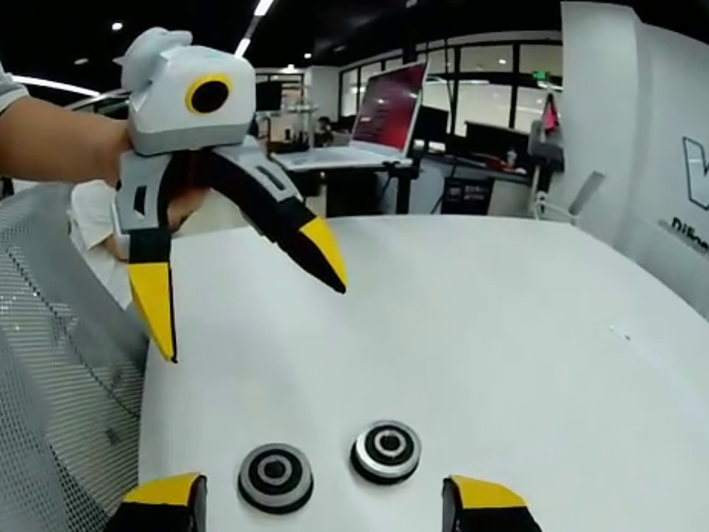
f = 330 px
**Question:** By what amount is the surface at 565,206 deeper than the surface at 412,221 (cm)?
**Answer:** 123.7 cm

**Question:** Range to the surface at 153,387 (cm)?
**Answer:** 21.6 cm

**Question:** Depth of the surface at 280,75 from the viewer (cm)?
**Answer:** 450.1 cm

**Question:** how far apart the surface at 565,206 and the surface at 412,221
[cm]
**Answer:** 187.4 cm

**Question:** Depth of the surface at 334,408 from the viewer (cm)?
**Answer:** 22.2 cm

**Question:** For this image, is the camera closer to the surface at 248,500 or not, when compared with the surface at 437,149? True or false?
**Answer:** true

